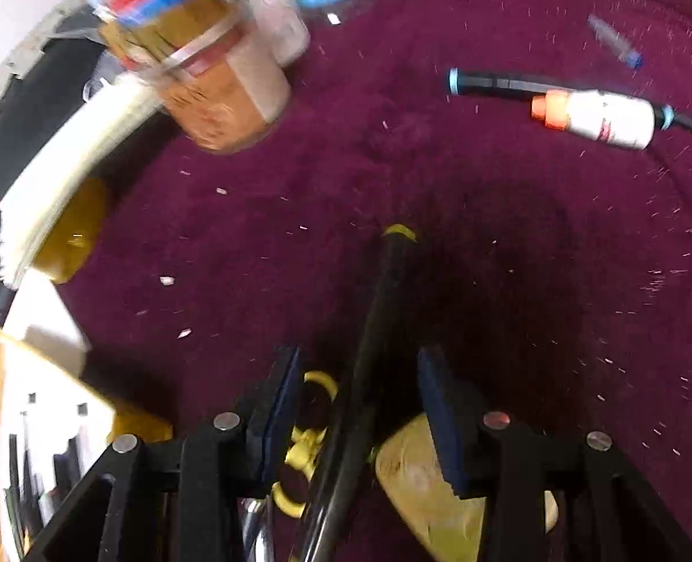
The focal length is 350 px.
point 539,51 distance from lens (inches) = 7.2
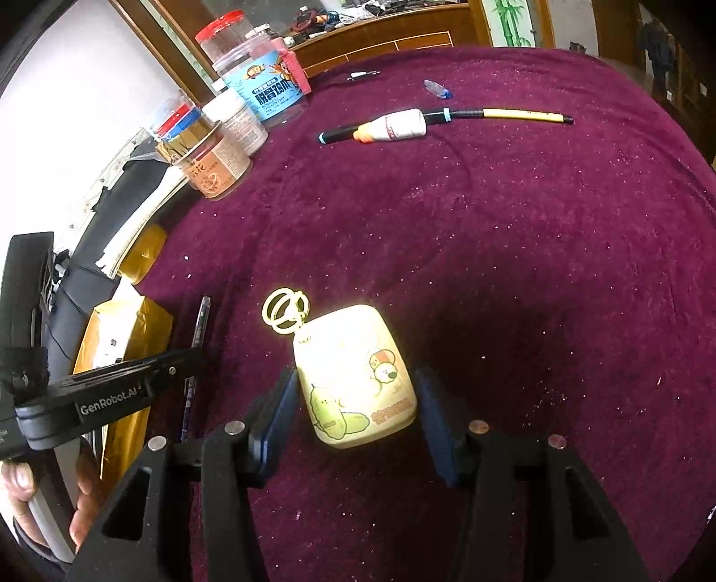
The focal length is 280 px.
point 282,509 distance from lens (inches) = 4.6
